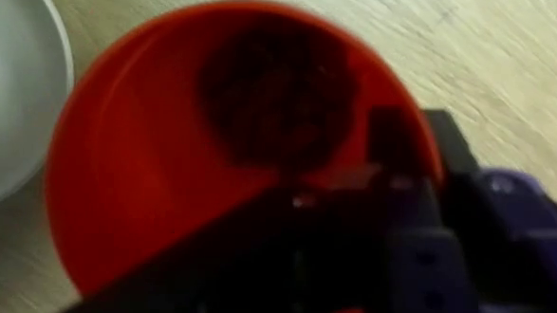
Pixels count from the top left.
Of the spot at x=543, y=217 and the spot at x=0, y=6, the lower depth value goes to the spot at x=543, y=217.
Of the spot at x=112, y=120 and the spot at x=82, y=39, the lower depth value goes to the spot at x=112, y=120.
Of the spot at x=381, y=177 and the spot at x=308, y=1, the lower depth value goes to the spot at x=381, y=177.
